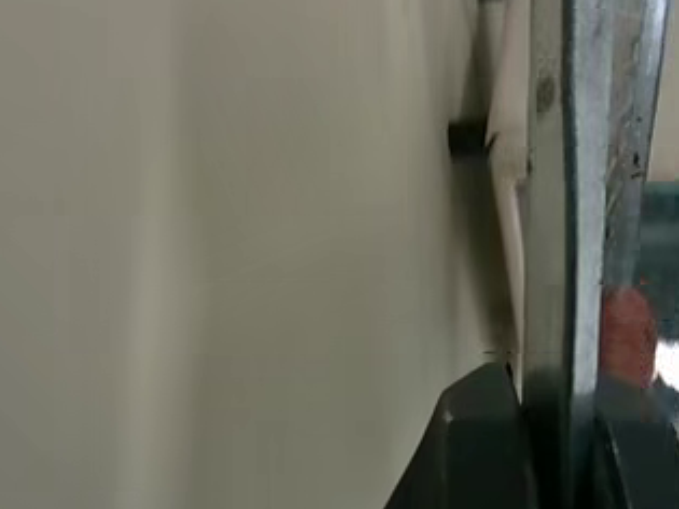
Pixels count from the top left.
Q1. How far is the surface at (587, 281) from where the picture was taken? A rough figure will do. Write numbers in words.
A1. sixty-six millimetres

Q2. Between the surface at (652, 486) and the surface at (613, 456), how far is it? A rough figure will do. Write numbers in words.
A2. four millimetres

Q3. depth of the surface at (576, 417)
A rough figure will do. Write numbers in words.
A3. sixty-nine millimetres

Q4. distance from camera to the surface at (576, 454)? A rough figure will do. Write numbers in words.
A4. sixty-nine millimetres

